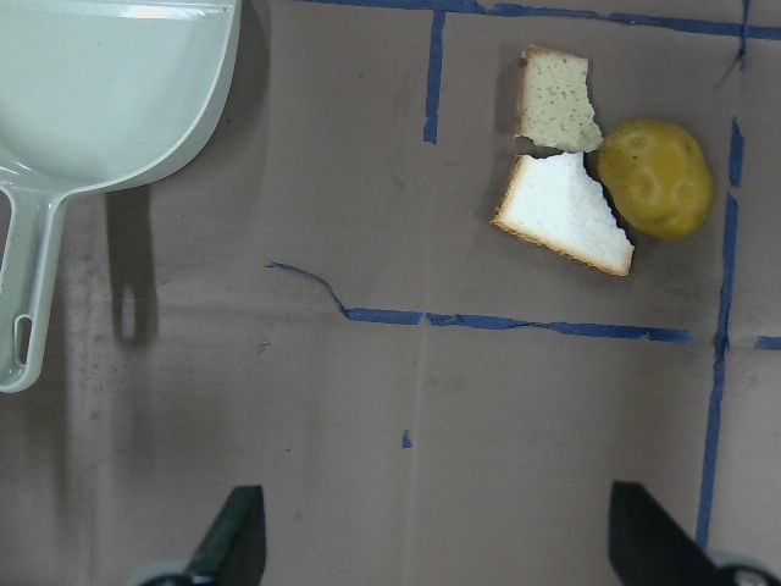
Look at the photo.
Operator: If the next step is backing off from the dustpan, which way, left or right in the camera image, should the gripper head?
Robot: right
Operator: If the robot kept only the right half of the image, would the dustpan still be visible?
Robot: no
